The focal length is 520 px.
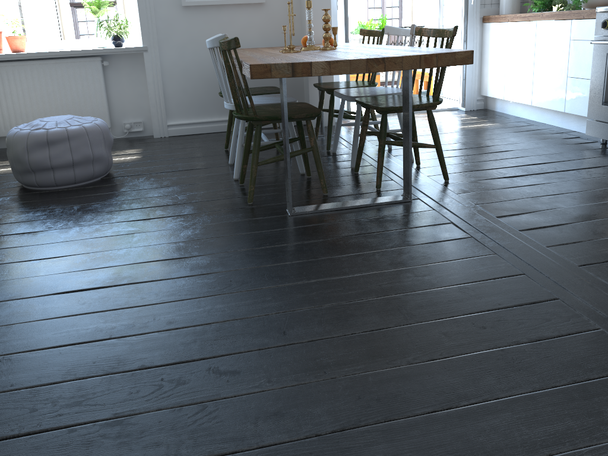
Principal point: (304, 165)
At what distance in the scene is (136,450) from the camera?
3.65ft

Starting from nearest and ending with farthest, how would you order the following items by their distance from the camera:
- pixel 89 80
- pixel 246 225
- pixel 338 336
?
pixel 338 336
pixel 246 225
pixel 89 80

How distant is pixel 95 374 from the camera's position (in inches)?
53.8

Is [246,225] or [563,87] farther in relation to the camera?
[563,87]

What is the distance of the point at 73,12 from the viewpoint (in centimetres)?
459

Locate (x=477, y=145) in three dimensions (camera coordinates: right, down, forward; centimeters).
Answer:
(121, -14, 366)

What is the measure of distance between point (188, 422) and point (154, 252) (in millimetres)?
1028

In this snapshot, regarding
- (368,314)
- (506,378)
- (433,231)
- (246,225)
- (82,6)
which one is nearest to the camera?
(506,378)

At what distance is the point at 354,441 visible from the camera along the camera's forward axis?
111 centimetres

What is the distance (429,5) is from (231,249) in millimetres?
12455

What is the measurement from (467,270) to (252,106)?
4.22ft

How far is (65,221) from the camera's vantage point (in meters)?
2.54

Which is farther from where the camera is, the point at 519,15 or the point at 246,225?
the point at 519,15

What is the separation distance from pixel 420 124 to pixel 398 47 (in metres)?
1.55

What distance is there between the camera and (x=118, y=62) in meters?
4.42

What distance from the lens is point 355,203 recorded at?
8.34 ft

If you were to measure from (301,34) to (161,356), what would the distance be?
3573mm

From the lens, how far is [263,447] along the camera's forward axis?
1.11 metres

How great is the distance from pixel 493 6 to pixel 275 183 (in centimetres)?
313

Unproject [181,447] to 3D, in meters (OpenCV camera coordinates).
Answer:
(-0.26, 0.60, 1.11)

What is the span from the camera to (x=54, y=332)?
1578 millimetres

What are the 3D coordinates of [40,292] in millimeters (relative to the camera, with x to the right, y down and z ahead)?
(-921, 444, 1830)

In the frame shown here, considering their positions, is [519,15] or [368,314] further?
[519,15]
